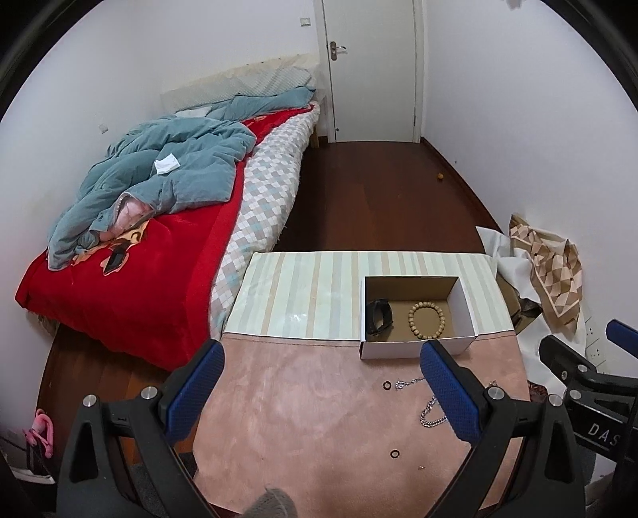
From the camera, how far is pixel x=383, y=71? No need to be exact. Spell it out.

One hundred fifty-nine centimetres.

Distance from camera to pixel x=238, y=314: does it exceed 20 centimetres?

Yes.

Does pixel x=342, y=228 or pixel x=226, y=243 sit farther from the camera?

Pixel x=342, y=228.

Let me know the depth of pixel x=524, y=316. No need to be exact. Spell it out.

Sixty-three centimetres.

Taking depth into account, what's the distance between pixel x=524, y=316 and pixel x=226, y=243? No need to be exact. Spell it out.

Ninety-seven centimetres.

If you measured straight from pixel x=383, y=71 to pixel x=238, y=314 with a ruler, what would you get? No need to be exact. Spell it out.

Two hundred thirty centimetres.

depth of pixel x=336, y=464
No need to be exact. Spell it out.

Twenty-seven centimetres.

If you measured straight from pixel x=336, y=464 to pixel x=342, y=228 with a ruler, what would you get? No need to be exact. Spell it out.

One hundred fifteen centimetres.

